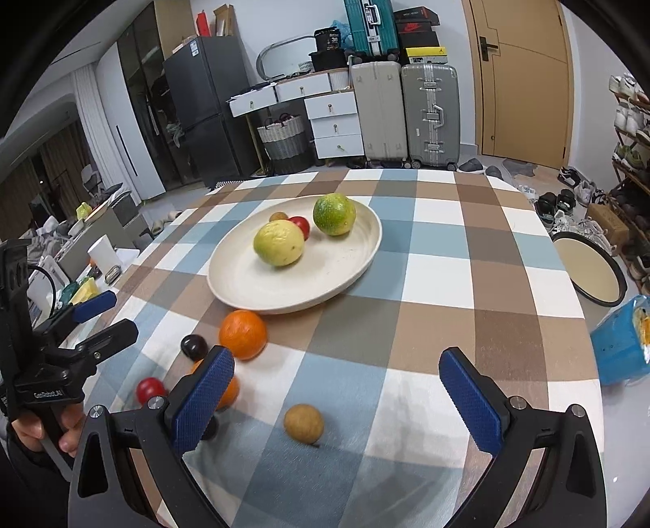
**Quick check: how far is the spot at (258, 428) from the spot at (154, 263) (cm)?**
My estimate is 37.8 cm.

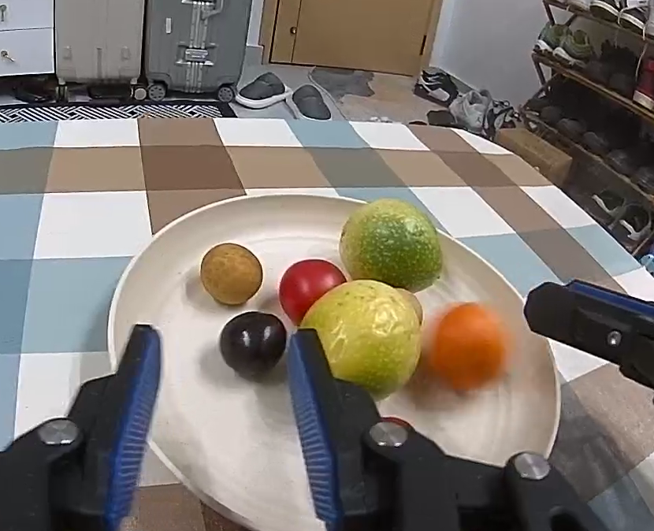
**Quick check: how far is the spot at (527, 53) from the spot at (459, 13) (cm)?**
My estimate is 64.1 cm.

